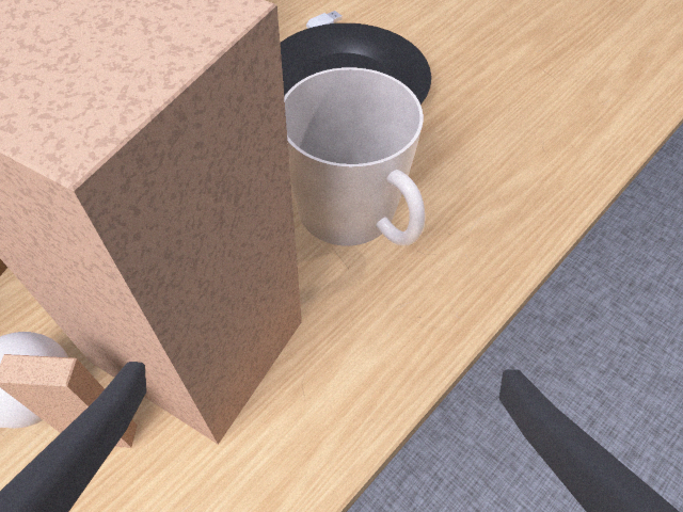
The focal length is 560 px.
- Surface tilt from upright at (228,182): 0 deg
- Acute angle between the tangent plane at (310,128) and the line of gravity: 5 deg
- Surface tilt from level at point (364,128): 84 deg
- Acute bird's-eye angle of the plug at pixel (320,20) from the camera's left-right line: 37 deg
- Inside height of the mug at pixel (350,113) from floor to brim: 0.086 m
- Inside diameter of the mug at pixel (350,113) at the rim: 0.089 m
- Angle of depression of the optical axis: 56 deg
